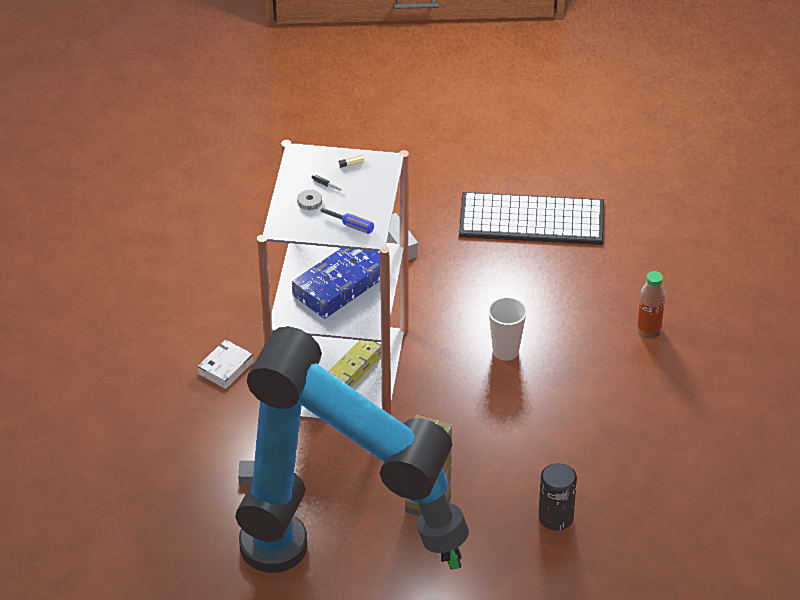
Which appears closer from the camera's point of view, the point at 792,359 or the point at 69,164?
the point at 792,359

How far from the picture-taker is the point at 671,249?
4.73 m

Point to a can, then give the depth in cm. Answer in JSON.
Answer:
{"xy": [557, 496], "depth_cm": 412.8}

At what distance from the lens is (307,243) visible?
4059mm

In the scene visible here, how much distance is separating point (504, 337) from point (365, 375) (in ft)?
0.93

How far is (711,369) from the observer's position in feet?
14.72

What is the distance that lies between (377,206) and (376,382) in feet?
1.55

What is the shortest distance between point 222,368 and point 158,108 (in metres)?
0.84

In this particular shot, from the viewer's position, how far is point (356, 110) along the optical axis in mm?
5043

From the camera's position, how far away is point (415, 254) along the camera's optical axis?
470.6 cm

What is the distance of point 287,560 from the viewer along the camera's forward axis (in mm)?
4116

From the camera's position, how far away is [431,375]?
4478 mm

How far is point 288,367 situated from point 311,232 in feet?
1.31

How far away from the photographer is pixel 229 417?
440.2 centimetres

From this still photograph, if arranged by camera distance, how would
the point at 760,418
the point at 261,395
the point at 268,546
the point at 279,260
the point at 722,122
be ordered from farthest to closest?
the point at 722,122, the point at 279,260, the point at 760,418, the point at 268,546, the point at 261,395

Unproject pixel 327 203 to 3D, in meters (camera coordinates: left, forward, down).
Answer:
(0.132, 4.129, -0.176)

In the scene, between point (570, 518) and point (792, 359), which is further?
point (792, 359)

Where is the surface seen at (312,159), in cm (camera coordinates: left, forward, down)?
(16.3, 421.3, -26.1)

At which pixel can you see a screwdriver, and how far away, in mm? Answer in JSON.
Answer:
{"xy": [352, 221], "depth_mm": 4064}
